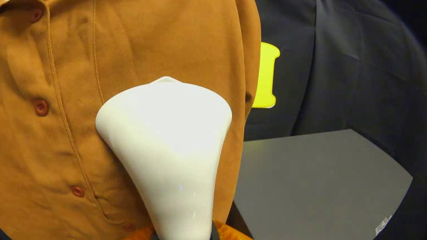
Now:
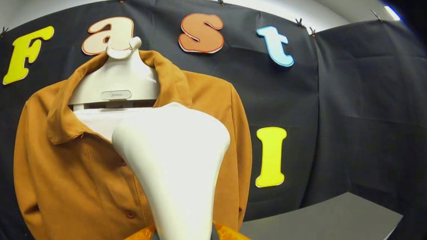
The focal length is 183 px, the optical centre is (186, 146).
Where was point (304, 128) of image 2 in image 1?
[298, 54]
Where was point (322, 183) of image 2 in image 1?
[316, 115]
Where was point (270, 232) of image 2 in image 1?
[257, 158]
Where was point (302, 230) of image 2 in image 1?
[300, 161]
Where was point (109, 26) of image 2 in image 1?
out of view
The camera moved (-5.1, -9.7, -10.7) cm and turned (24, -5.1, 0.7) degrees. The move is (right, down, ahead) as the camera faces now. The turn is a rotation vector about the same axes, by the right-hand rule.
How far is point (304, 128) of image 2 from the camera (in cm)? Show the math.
In image 1: (298, 54)
Lens distortion: too large to triangulate
Depth by eye ≈ 85.8 cm
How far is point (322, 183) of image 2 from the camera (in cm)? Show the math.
In image 1: (316, 115)
Lens distortion: too large to triangulate
Depth by eye ≈ 86.8 cm
